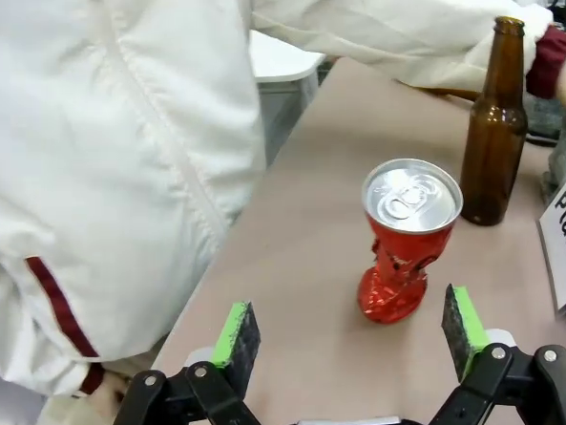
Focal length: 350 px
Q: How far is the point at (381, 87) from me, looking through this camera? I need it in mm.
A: 575 millimetres.
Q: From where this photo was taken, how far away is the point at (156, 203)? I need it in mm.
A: 291 millimetres.
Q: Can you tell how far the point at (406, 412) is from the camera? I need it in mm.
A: 188 millimetres.
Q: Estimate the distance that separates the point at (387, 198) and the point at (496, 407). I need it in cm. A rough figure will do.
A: 16 centimetres.
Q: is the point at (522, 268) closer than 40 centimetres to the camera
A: Yes.
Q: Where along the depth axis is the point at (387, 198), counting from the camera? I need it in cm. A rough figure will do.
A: 17 centimetres.
